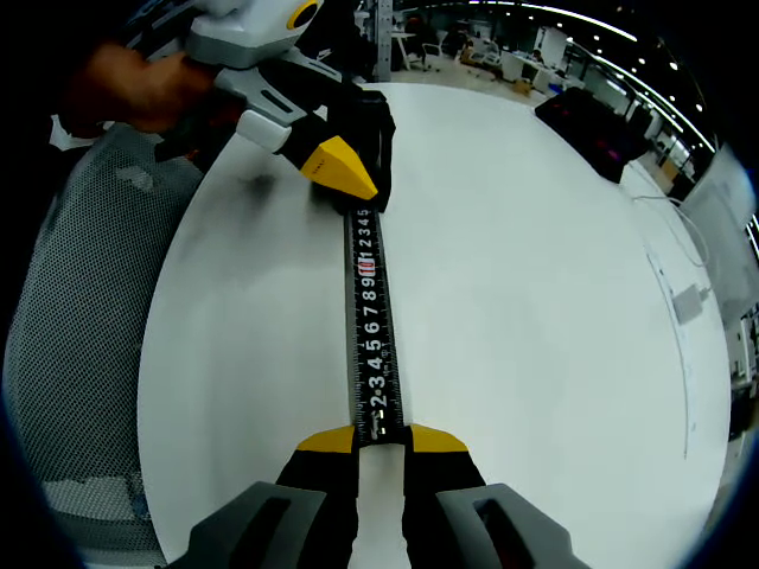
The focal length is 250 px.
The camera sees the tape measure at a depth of 11.3 cm.
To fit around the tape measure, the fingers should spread 2.3 cm.
